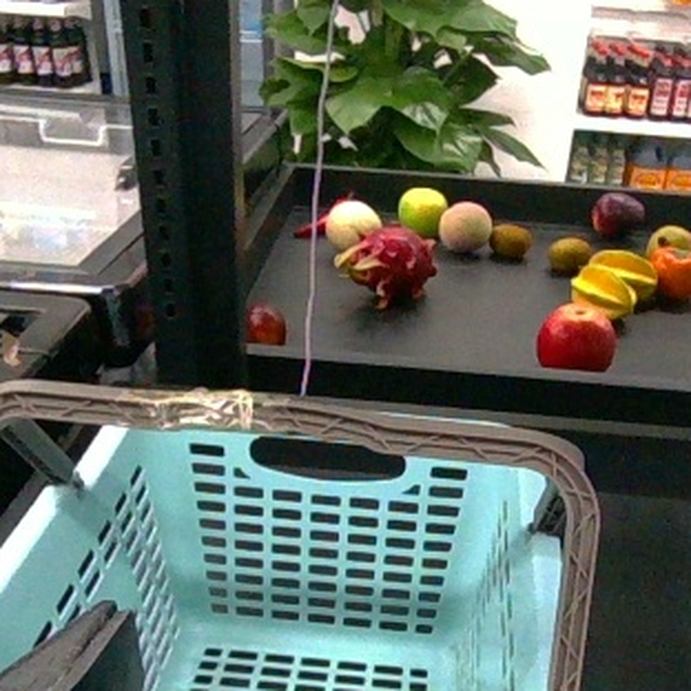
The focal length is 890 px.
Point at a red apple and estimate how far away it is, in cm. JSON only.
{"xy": [574, 335], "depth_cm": 107.2}
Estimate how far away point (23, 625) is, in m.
0.44
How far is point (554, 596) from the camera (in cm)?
45.2
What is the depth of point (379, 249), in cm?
120.0
